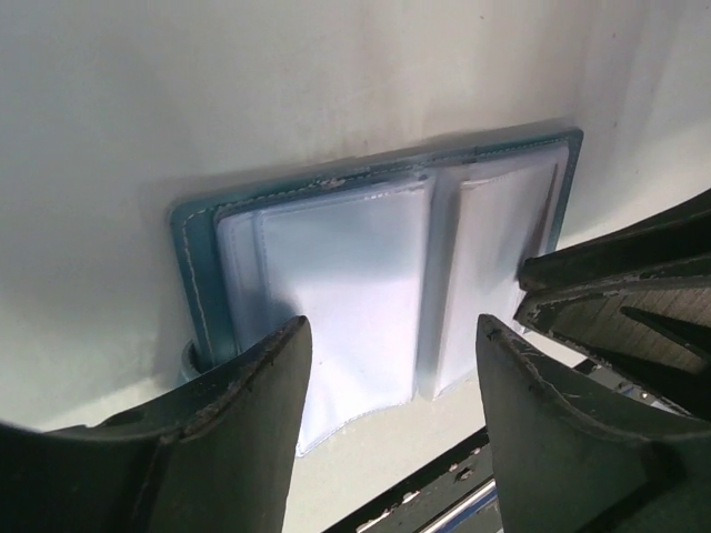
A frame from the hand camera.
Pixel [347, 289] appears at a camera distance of 0.16 metres.
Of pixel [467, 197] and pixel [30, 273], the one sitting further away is pixel [467, 197].
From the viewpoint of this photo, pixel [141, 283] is 0.13 metres away.
